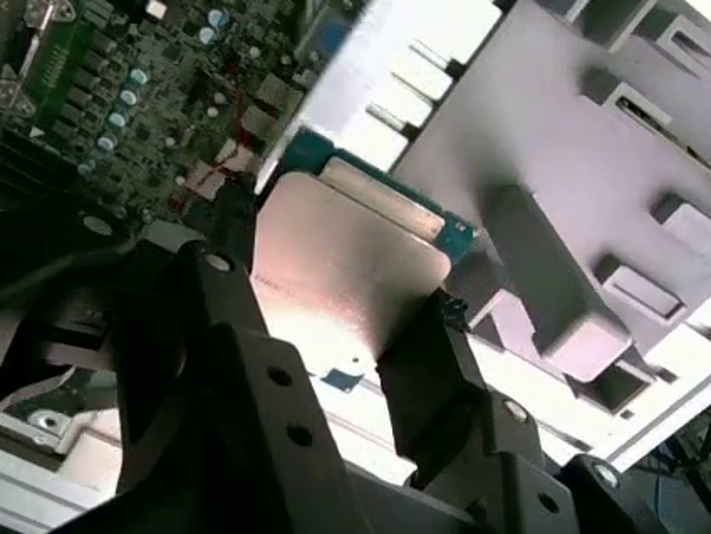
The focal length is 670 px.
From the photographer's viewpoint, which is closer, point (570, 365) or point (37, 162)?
point (570, 365)

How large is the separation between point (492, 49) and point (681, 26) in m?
0.086

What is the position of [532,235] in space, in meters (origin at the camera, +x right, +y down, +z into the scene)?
(0.090, -0.015, 0.356)

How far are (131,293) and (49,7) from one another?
0.275 meters

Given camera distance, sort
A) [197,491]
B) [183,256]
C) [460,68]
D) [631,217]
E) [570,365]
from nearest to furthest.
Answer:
[197,491] → [183,256] → [570,365] → [460,68] → [631,217]

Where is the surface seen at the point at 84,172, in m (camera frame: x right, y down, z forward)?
(-0.147, -0.052, 0.351)

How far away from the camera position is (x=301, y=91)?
32.4cm

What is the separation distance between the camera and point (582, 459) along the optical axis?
115 mm

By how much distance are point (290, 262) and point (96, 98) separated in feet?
0.809

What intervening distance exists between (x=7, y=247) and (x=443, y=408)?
0.272 ft

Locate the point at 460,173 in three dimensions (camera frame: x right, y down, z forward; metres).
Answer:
(0.059, -0.052, 0.393)

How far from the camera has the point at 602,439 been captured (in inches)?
19.96

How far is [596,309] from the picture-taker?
0.278m

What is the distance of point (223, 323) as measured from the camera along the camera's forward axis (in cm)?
9.3

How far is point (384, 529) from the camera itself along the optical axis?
0.079m

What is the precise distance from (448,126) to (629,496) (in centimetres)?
29.2

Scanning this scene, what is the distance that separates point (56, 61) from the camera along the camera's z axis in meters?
0.329

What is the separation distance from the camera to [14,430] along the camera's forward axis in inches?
10.05

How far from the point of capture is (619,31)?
32.3 centimetres

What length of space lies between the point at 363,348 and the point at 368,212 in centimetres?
3.4

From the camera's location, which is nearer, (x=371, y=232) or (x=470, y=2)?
(x=371, y=232)

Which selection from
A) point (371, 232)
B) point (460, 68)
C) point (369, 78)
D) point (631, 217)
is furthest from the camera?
point (631, 217)

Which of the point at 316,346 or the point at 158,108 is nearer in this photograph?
the point at 316,346
